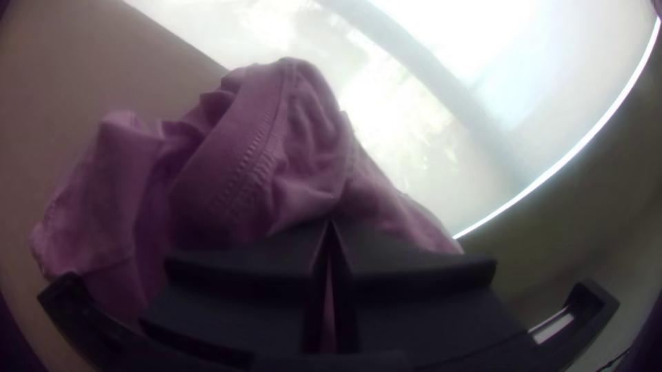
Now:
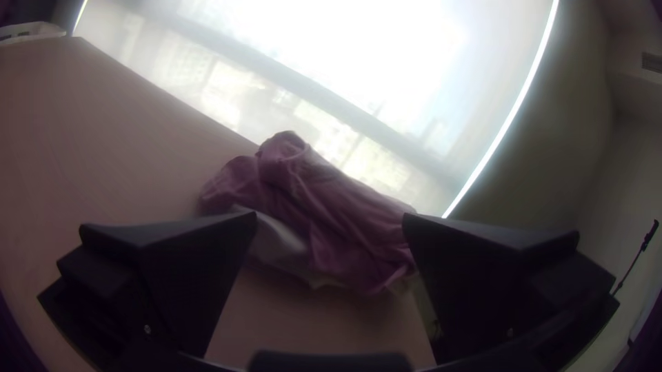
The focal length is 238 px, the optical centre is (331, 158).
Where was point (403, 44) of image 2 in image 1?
out of view
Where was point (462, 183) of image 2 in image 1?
[530, 180]
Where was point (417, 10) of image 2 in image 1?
out of view
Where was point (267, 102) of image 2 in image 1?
[279, 12]
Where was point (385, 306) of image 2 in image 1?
out of view
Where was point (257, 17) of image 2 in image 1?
out of view
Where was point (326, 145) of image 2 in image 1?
[359, 84]
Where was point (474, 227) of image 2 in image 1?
on the gripper
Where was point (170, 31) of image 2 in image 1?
out of view
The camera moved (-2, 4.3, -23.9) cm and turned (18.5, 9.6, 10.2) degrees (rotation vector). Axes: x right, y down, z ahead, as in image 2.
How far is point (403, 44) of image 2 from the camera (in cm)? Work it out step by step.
Same point in image 1: out of view, so can't triangulate
Depth by eye ≈ 61.3 cm
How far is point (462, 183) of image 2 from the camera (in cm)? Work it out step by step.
Same point in image 1: (530, 180)
Lens distortion: too large to triangulate
Depth by eye ≈ 73.3 cm
